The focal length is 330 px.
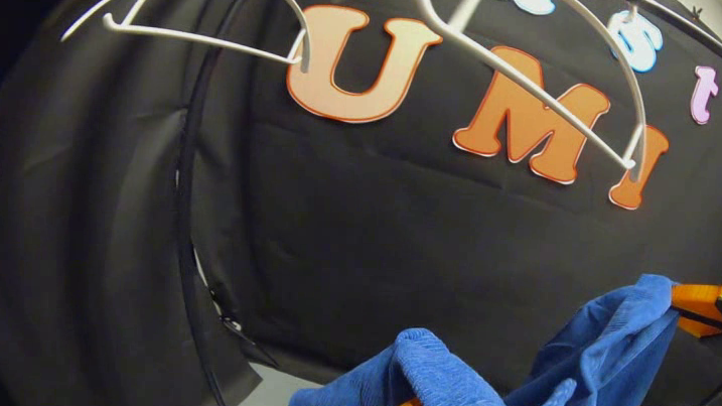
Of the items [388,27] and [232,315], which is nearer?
[388,27]

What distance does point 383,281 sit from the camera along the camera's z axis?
79.7 cm

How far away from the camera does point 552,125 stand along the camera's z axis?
604 millimetres

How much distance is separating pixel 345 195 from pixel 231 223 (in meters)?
0.345

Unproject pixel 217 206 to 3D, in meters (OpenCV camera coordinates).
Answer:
(-0.389, -0.002, 0.805)

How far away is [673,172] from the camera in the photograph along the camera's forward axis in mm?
573

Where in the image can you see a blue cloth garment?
(564,378)

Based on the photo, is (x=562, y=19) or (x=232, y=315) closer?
(x=562, y=19)

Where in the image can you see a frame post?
(186, 256)

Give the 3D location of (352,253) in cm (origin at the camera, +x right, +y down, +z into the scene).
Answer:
(-2.2, 13.8, 78.1)

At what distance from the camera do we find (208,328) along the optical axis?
739 millimetres

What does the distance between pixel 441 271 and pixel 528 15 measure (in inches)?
29.51

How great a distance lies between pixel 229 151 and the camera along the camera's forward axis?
29.44 inches

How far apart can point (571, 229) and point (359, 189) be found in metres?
0.535

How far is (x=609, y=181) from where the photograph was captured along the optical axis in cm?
62.7

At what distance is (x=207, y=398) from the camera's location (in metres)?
0.678

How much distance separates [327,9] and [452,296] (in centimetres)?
85.1

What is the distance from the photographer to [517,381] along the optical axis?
34.65 inches

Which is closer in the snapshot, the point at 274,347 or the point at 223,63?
the point at 223,63
